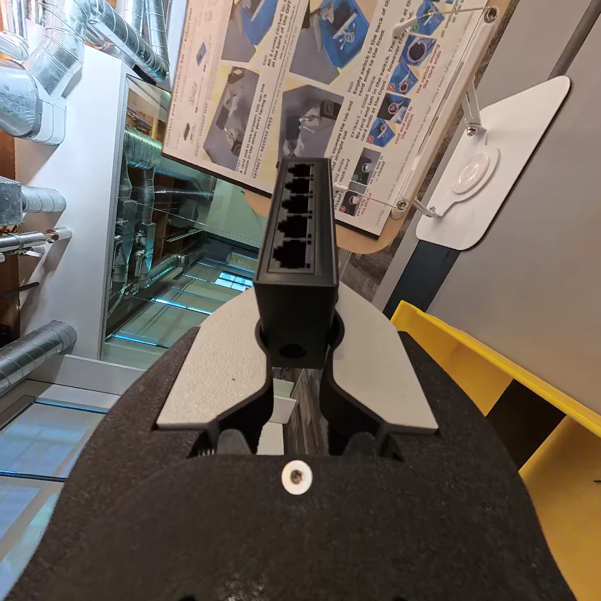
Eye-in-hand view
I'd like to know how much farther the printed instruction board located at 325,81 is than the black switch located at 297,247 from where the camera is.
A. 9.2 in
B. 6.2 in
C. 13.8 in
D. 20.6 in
A

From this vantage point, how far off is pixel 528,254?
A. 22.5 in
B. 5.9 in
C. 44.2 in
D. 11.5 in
D

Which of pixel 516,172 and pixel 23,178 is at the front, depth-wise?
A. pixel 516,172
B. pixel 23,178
A

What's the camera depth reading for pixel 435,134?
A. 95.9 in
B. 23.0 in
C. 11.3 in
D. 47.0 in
C

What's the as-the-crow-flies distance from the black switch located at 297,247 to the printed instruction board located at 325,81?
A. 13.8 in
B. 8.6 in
A

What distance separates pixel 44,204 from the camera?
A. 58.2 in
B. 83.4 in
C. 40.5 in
B

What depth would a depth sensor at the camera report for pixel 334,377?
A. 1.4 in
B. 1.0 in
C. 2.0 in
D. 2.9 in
D

